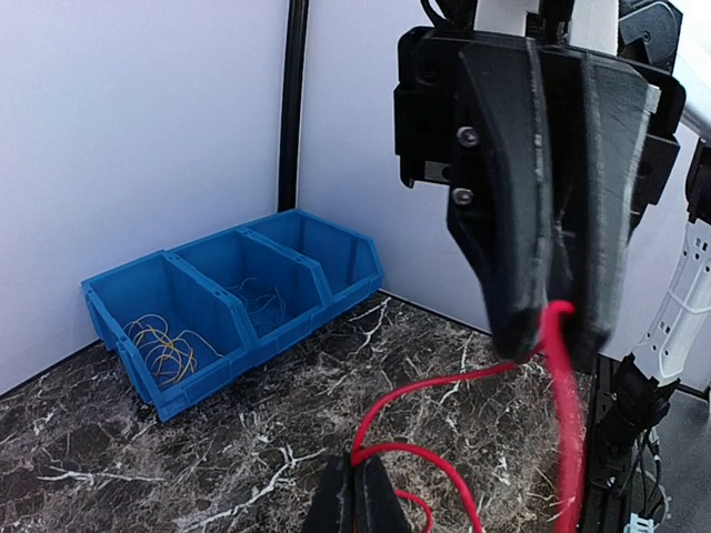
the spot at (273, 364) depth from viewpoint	540 mm.
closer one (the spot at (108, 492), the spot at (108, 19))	The spot at (108, 492).
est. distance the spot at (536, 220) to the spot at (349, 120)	727 mm.
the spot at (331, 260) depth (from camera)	759 mm.
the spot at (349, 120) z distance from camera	731 mm.
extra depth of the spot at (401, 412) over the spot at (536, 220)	417 mm.
